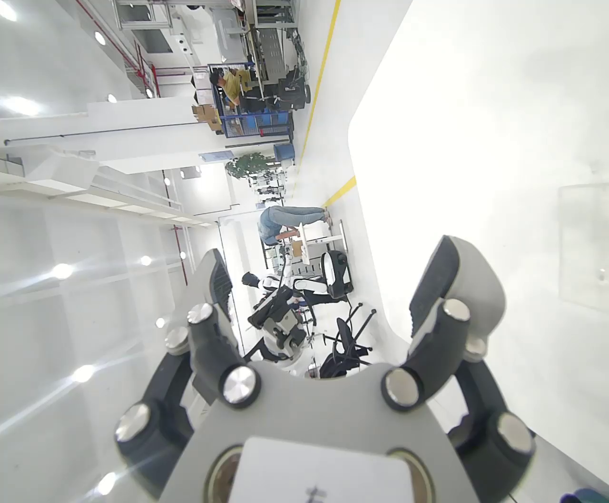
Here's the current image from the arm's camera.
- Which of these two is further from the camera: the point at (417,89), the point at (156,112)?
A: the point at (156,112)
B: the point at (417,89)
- A
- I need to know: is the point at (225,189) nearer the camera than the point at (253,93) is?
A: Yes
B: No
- B
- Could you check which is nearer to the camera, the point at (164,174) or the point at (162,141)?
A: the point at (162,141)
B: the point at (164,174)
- A
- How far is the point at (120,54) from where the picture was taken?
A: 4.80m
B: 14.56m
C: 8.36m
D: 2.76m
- A
